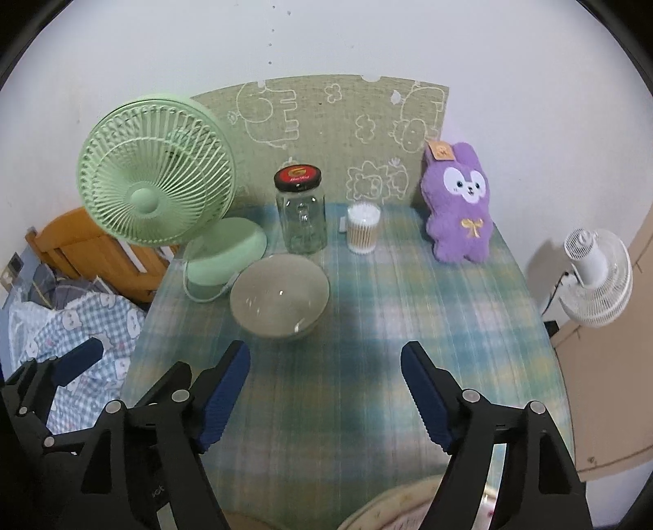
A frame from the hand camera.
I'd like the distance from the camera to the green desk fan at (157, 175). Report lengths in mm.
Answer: The green desk fan at (157, 175) lies at roughly 203 mm from the camera.
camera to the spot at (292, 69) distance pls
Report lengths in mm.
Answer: Looking through the camera, the spot at (292, 69) is about 297 mm away.
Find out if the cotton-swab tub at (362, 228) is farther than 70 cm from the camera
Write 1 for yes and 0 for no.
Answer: 0
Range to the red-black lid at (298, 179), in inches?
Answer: Relative to the camera, the red-black lid at (298, 179) sits at a depth of 13.4 in.
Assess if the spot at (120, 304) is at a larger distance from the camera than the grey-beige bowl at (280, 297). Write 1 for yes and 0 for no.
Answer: 1
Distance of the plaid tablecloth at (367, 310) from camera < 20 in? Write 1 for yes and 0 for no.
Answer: 1
